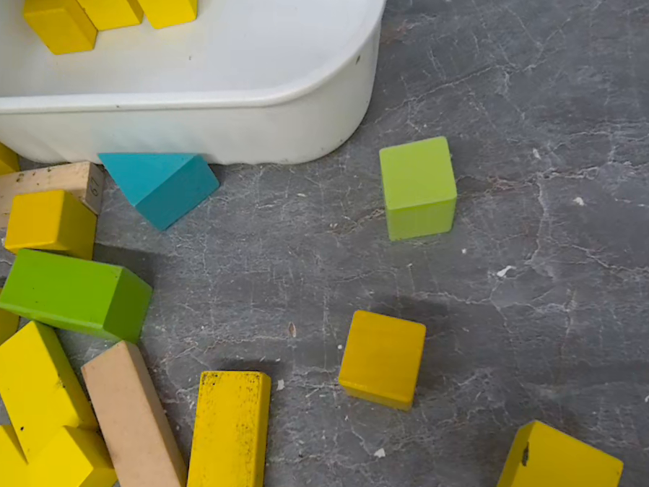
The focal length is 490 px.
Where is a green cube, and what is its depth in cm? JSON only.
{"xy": [418, 170], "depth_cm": 21.3}
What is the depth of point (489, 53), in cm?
26.1
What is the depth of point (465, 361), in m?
0.215
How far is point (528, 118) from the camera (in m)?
0.245
